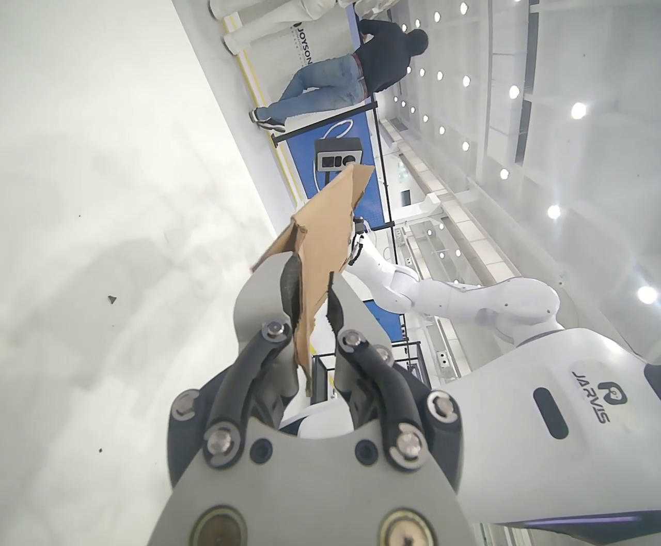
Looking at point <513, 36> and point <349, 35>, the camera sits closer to point <349, 35>.
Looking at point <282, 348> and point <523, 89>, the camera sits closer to point <282, 348>.
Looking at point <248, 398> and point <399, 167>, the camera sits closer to point <248, 398>.
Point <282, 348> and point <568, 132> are 440 cm apart.
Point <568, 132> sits 271 cm from the camera.
